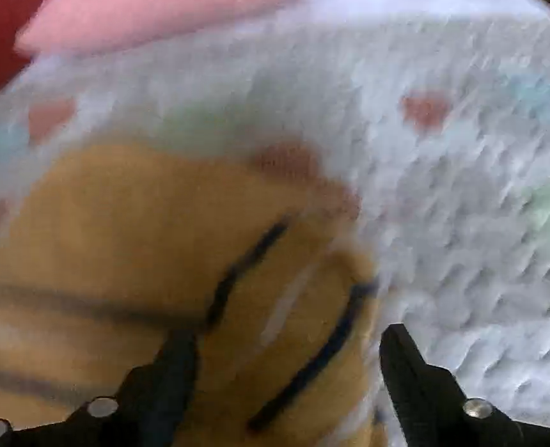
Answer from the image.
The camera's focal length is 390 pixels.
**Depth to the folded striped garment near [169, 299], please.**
The estimated depth of the folded striped garment near [169, 299] from the camera is 14.0 centimeters.

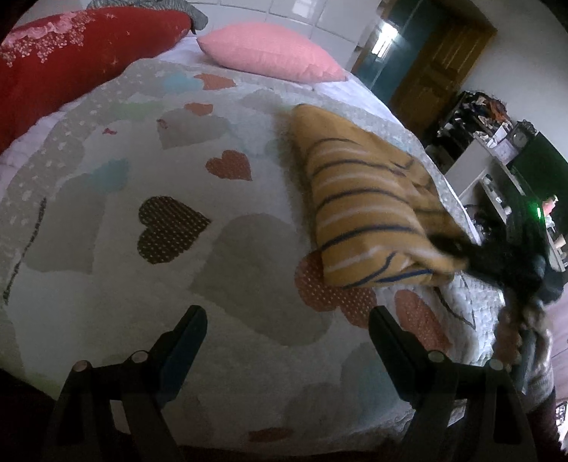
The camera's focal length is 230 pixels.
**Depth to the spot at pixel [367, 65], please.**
The estimated depth of the spot at pixel [367, 65] from the camera is 241.0 centimeters.

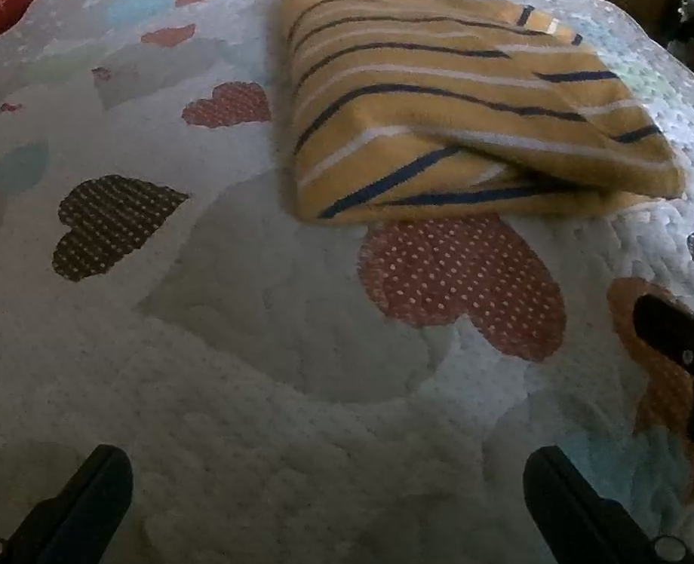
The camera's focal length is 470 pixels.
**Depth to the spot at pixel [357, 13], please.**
The estimated depth of the spot at pixel [357, 13] from the camera is 24.1 centimeters.

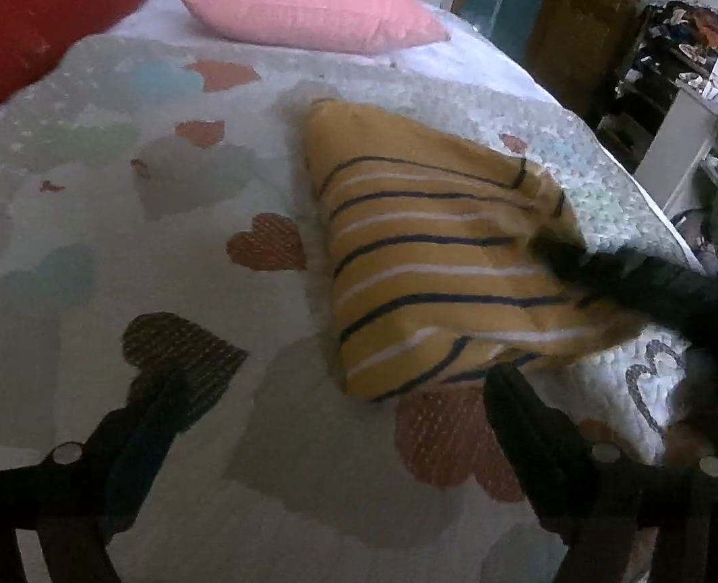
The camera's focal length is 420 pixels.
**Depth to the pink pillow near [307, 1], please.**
The estimated depth of the pink pillow near [307, 1] from the camera is 49.5 centimeters.

